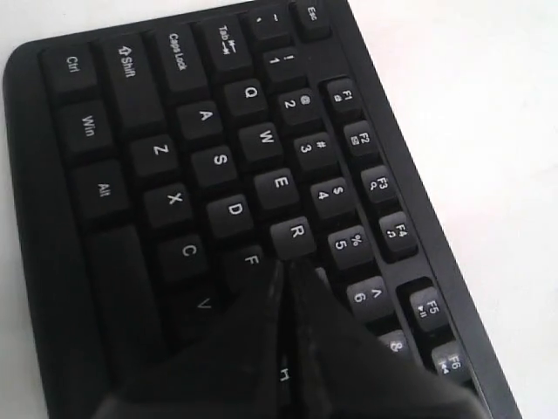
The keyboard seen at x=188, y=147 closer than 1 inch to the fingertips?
Nope
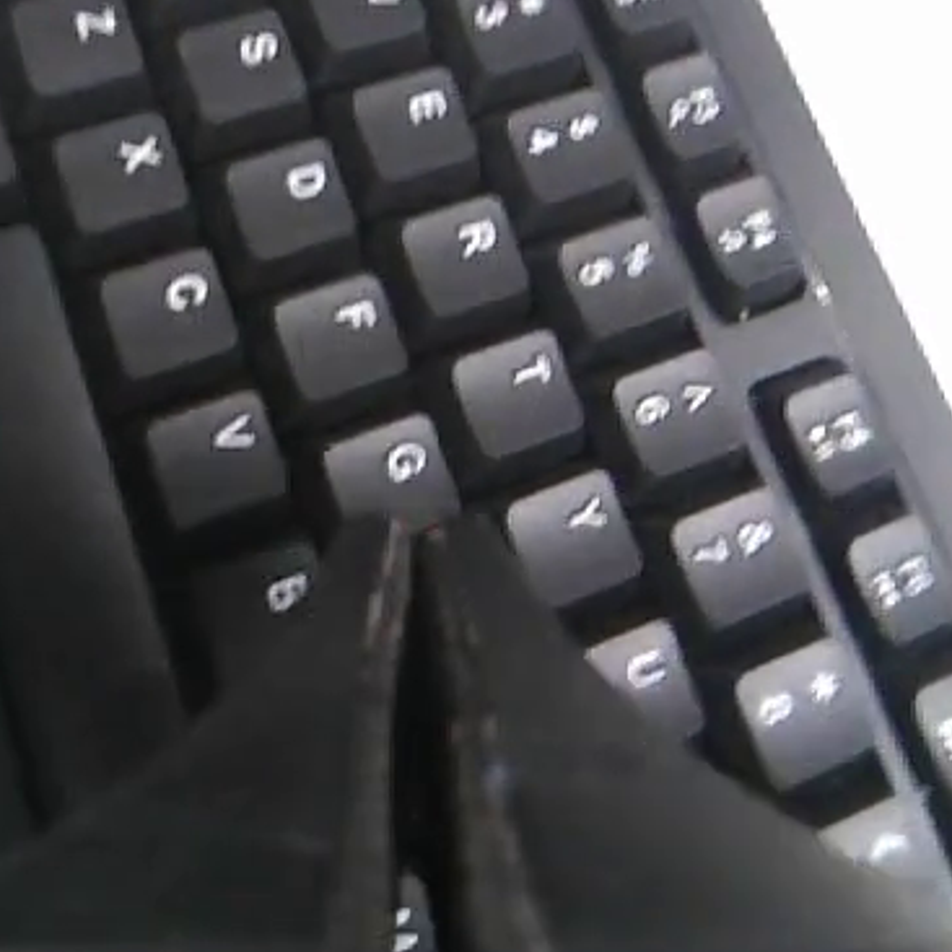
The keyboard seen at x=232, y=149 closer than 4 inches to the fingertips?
Yep
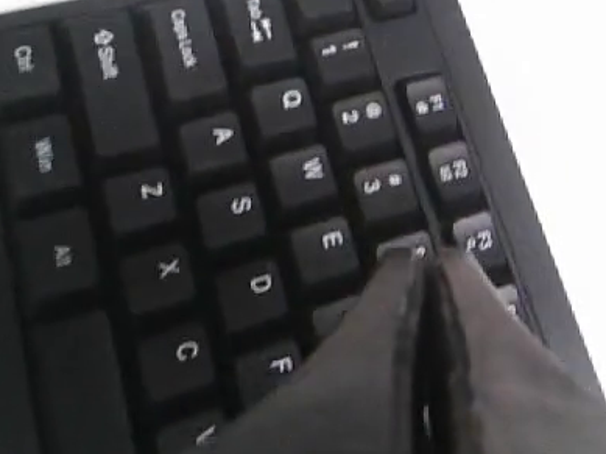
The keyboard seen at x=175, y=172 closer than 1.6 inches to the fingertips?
Nope
